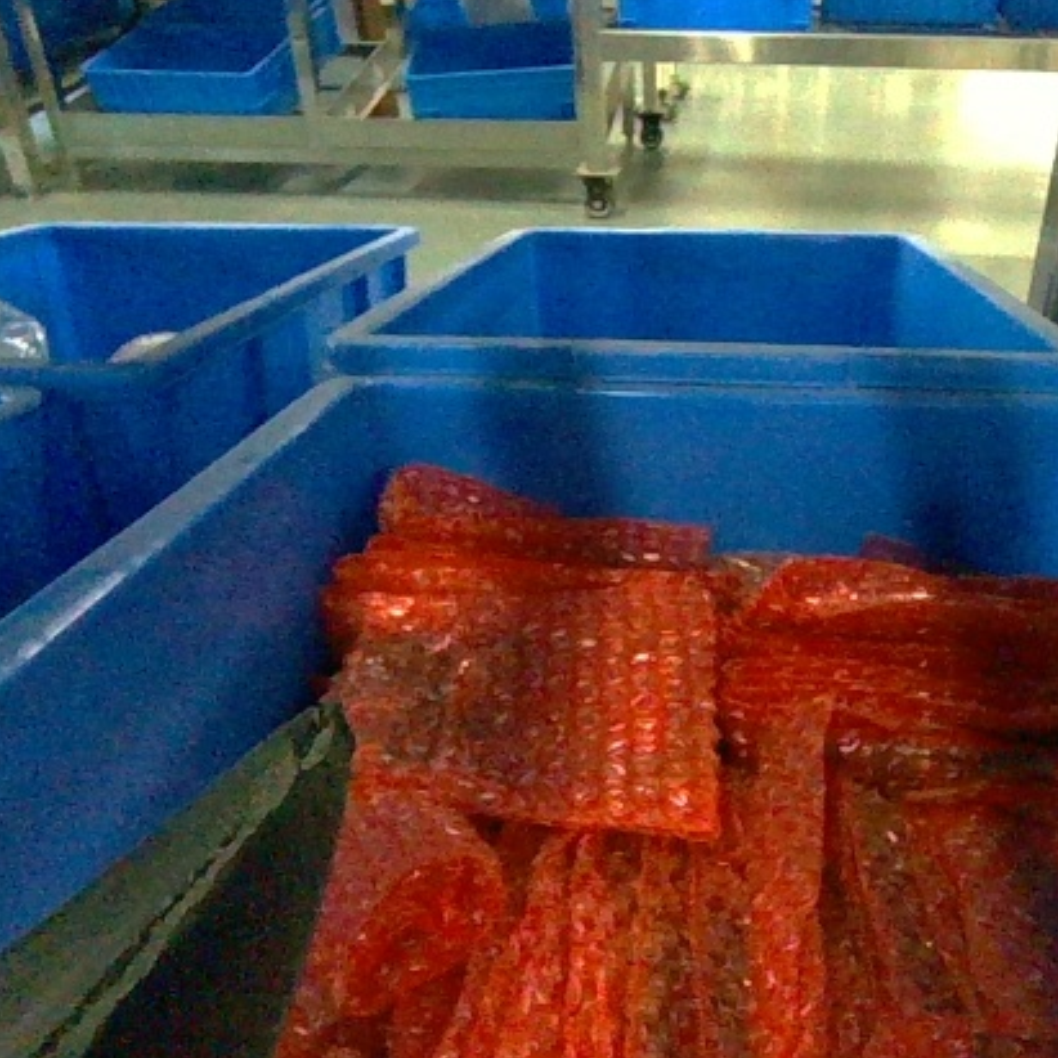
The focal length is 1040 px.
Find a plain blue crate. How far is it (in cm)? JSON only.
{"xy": [624, 307], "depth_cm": 91.7}
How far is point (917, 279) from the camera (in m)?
0.820
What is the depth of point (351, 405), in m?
0.447
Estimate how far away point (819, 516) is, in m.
0.480
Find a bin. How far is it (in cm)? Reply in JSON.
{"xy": [181, 629], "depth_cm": 30.3}
